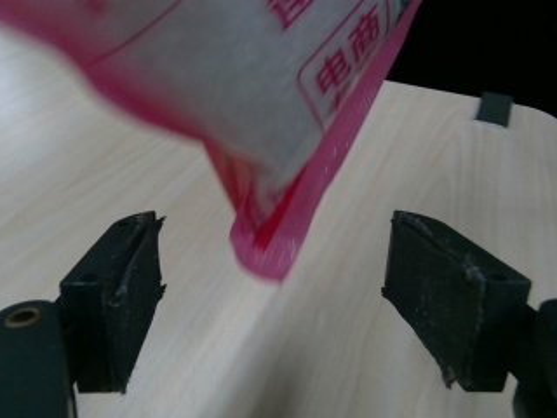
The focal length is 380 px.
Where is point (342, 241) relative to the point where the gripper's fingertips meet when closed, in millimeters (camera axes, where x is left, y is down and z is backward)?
(-31, 8, -72)

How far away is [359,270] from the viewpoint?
0.568 feet

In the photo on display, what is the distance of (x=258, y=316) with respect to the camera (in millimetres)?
154

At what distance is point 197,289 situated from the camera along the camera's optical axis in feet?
0.530

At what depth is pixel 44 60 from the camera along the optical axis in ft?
1.137

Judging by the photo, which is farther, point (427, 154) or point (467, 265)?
point (427, 154)

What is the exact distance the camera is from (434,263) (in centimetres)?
8.4

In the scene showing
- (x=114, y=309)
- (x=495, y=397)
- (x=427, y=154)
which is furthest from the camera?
(x=427, y=154)

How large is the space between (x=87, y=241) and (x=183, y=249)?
0.160 ft

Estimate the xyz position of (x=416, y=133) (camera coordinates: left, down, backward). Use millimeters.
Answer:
(-91, -50, -260)

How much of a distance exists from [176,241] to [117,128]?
0.123 m

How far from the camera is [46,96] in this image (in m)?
0.291

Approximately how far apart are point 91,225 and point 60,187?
0.043 metres

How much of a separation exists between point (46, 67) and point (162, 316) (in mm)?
308

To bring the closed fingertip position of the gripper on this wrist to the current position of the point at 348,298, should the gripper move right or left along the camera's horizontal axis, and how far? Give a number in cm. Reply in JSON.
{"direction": "right", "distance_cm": 3.0}

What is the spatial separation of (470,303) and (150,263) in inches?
2.71

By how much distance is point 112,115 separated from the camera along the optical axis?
0.269 m

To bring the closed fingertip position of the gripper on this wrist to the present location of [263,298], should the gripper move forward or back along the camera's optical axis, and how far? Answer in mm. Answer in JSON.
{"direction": "forward", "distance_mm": 46}

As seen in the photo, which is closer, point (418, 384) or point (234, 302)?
point (418, 384)

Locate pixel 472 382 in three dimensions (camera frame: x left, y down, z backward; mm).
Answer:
(-37, 33, -75)

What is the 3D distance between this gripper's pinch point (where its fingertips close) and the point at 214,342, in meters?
0.058

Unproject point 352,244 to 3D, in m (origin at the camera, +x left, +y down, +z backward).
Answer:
(-0.035, 0.017, -0.185)

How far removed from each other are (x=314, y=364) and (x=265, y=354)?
18 mm

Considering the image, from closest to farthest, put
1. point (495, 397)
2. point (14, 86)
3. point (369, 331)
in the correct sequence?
point (495, 397) → point (369, 331) → point (14, 86)

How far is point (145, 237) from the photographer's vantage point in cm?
8.6

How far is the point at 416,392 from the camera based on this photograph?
5.31 inches

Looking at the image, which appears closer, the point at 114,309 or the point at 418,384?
the point at 114,309
